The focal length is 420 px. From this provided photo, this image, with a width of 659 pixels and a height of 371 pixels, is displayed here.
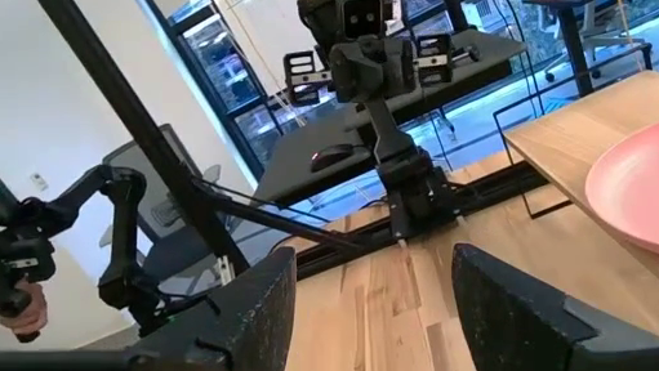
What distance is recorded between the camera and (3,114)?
2.742 metres

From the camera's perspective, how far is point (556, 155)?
0.471 meters

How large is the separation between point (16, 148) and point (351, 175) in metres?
2.753

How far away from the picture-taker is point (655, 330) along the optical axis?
39.7 centimetres

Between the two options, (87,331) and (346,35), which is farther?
(87,331)

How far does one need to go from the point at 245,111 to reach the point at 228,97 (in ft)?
0.610

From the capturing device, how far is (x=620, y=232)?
291 mm

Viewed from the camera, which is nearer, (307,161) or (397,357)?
(397,357)

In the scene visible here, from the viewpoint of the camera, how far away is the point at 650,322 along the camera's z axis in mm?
406

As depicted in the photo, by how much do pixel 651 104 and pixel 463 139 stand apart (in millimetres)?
2614

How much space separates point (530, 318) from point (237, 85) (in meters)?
3.702

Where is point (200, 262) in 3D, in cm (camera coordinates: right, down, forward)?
(-67.2, 40.1, 218.4)

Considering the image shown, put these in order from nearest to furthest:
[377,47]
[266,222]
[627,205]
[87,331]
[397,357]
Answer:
[627,205], [377,47], [397,357], [266,222], [87,331]

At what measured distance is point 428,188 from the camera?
28.80 inches

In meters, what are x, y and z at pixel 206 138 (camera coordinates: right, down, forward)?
(-1.020, -0.391, 3.502)

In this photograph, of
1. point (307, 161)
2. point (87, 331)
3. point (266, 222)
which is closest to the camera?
point (266, 222)

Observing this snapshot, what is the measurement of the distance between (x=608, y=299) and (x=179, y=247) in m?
2.299

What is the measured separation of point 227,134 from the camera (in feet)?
12.096

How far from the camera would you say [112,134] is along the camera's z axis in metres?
2.999

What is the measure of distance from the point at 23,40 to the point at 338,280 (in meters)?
3.037

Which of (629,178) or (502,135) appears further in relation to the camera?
(502,135)

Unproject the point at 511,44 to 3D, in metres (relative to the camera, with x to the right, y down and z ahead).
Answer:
(0.430, -0.334, 0.983)

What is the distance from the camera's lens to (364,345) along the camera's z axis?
1.863 ft
